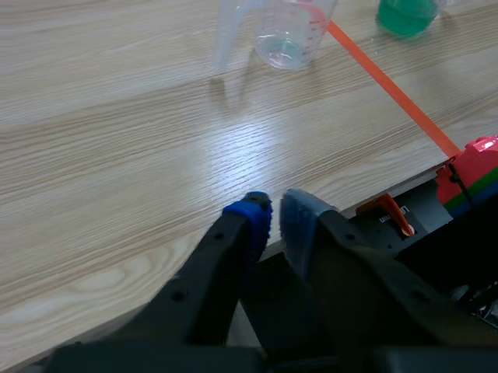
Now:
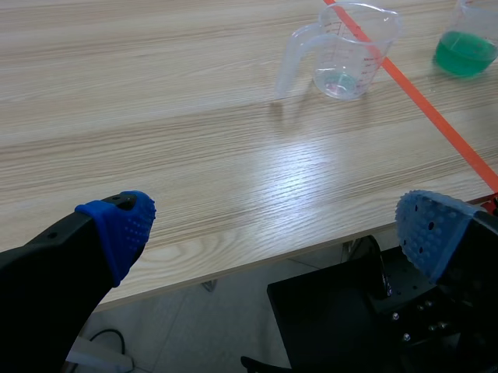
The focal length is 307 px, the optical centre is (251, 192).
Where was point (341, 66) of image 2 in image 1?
[283, 31]
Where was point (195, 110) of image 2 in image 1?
[120, 96]
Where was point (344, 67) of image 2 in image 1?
[287, 33]
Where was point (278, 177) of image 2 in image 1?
[228, 167]
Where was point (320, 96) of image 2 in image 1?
[265, 68]
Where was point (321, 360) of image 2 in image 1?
[295, 343]
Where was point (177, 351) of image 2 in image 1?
hidden
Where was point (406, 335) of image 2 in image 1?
hidden
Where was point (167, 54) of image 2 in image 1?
[76, 26]
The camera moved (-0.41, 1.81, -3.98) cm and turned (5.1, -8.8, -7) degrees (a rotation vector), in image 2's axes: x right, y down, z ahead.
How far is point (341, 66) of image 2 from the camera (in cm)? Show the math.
Match in image 1: (283, 31)
Lens distortion: small
Corrected for the turn = (283, 31) rotated by (-5.1, 8.8, 7) degrees = (347, 68)
Parallax in x = 347 - 341 = 6 px, too small to triangulate
Depth ~ 35.3 cm
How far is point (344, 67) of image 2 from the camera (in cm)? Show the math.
Match in image 1: (287, 33)
Lens distortion: small
Corrected for the turn = (287, 33) rotated by (-5.1, 8.8, 7) degrees = (351, 70)
Parallax in x = 351 - 344 = 7 px, too small to triangulate
Depth ~ 35.4 cm
